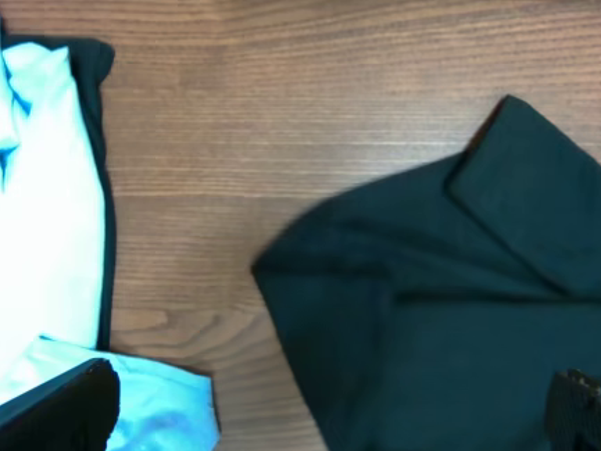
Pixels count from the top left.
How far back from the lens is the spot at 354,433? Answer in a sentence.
The spot at 354,433 is at a depth of 32.8 cm.
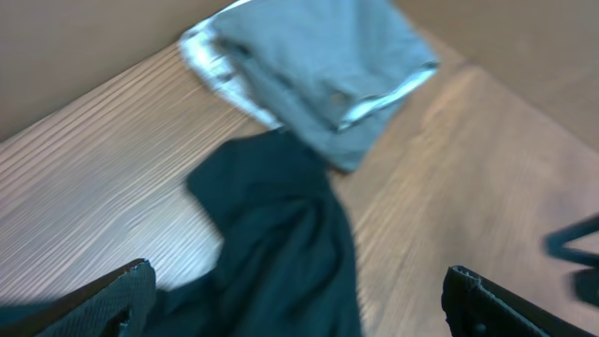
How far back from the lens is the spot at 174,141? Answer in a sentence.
The spot at 174,141 is at a depth of 38.2 cm.
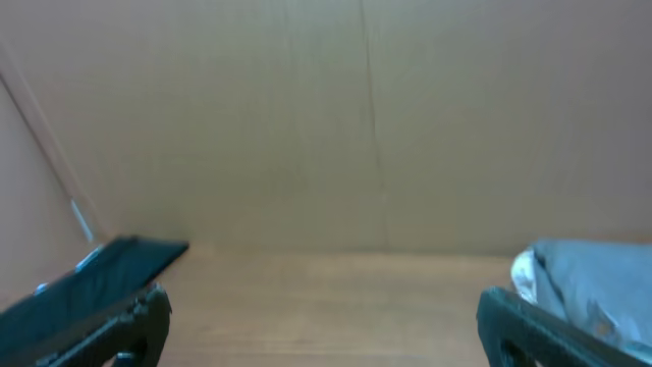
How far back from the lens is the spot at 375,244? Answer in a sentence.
The spot at 375,244 is at a depth of 71.4 cm.
